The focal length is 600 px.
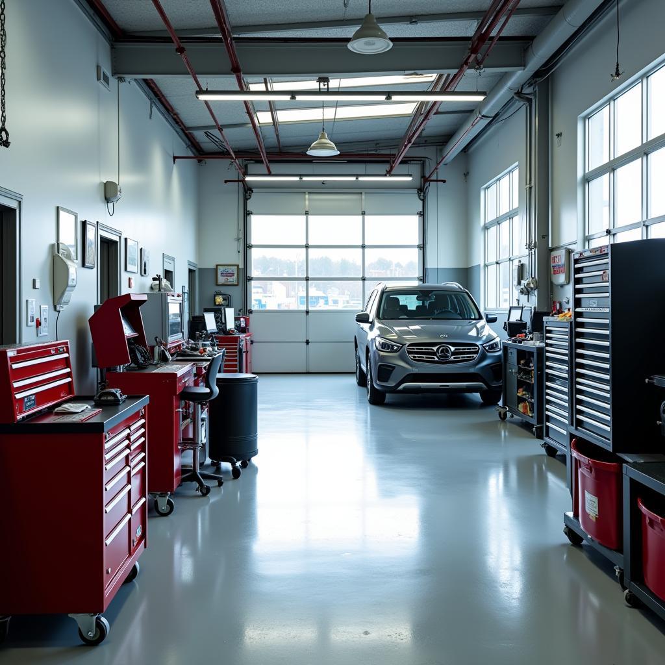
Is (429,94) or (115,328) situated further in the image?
(429,94)

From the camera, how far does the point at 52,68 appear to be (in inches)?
205

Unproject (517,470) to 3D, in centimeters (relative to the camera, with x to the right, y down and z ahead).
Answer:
(147, 110, 479)

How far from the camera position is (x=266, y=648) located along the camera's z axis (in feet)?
7.44

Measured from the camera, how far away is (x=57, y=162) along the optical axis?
5.32 meters

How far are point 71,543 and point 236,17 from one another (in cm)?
610

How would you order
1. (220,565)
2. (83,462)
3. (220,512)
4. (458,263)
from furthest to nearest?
1. (458,263)
2. (220,512)
3. (220,565)
4. (83,462)

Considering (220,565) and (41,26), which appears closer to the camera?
(220,565)

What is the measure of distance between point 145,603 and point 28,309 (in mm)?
3009

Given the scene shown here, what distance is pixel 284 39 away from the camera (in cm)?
709

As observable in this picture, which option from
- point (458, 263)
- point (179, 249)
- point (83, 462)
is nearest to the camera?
point (83, 462)

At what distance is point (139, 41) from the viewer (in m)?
6.92

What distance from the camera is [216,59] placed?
7020mm

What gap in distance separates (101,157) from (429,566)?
18.3 ft

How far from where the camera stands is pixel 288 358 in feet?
41.8

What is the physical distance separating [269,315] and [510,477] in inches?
342

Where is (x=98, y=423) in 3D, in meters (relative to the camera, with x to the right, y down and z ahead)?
(-0.91, 0.35, 2.33)

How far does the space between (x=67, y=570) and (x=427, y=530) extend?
199cm

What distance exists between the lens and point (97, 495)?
235cm

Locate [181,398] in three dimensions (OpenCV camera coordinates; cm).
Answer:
(-106, 46, 423)

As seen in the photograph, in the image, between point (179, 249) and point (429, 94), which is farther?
point (179, 249)

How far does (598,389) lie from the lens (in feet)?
10.3

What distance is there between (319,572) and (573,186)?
6311 millimetres
